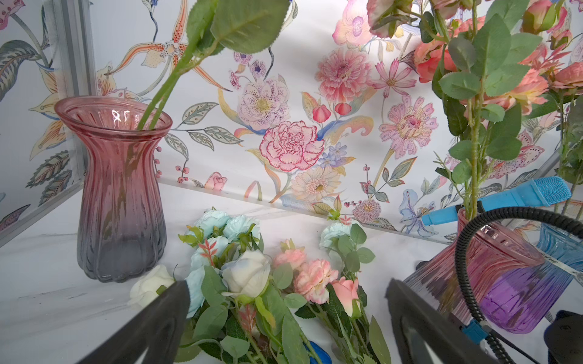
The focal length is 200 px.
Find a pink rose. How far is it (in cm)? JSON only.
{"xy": [290, 147], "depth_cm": 51.6}
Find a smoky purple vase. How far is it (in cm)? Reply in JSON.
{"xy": [122, 226], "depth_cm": 25.8}
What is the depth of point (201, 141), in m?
0.49
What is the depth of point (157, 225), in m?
0.29
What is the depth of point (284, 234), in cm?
46.6
